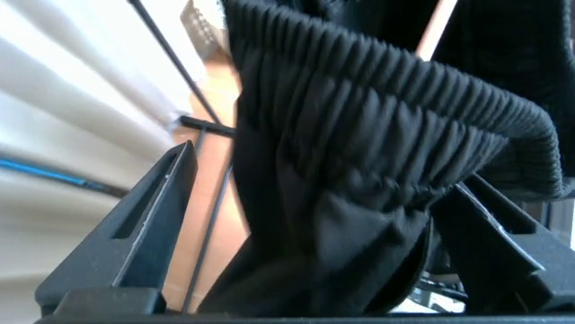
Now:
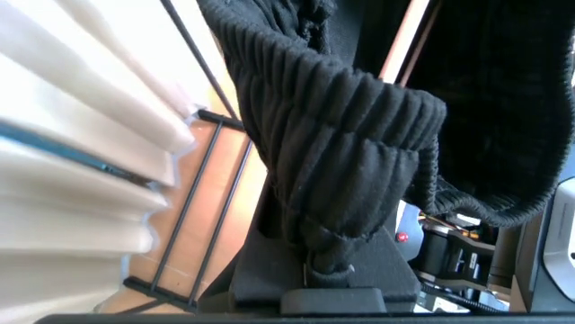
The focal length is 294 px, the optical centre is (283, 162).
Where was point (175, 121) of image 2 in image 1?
[156, 129]
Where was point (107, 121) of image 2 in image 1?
[84, 134]
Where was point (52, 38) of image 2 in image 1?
[16, 50]
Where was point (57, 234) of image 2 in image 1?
[34, 258]
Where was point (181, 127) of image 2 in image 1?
[162, 135]
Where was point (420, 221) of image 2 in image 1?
hidden
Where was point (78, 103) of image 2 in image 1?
[51, 117]
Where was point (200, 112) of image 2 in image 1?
[182, 118]
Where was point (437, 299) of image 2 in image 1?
[431, 294]
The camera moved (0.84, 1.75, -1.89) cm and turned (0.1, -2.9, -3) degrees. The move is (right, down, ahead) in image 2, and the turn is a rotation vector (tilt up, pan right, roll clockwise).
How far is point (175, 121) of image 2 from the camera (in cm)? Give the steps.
In image 1: (156, 129)
Lens distortion: small
Without the rotation = (156, 129) rotated by (-0.1, 2.9, 3) degrees = (175, 124)
Disparity in y = 124 - 121 = 3 px, too small to triangulate
Depth ≈ 116.0 cm
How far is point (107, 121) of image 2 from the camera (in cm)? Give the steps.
In image 1: (84, 134)
Lens distortion: small
Without the rotation = (84, 134) rotated by (-0.1, 2.9, 3) degrees = (107, 126)
Disparity in y = 126 - 121 = 5 px, too small to triangulate
Depth ≈ 86.4 cm
